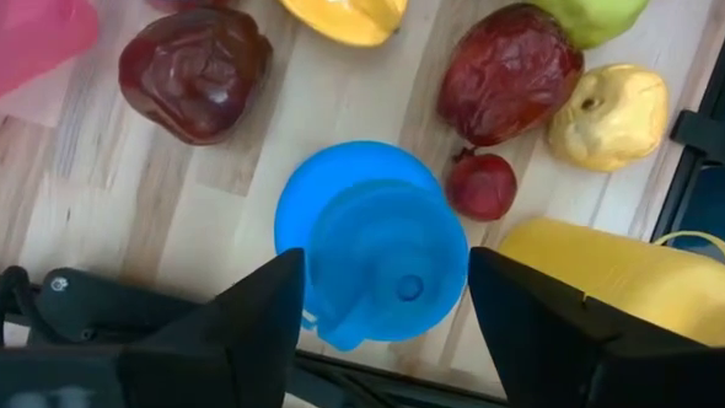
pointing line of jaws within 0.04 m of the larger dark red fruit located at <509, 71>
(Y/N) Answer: N
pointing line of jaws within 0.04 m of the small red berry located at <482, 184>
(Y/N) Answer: N
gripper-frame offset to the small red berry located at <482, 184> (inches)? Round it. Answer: Using the gripper's own axes, the move from the fingertips to the small red berry located at <482, 184> is 3 in to the right, 1 in down and 6 in forward.
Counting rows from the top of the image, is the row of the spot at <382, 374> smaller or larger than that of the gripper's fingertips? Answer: The row number is larger for the spot at <382, 374>.
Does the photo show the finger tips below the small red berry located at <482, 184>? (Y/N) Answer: Y.
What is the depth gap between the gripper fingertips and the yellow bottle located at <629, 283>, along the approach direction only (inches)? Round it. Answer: About 3 in along the axis.
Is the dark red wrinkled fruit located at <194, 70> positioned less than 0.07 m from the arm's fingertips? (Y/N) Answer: N
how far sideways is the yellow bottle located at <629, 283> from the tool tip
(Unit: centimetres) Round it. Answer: Roughly 12 cm to the right for the yellow bottle located at <629, 283>.
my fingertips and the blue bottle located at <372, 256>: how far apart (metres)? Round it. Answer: 0.01 m from the fingertips.
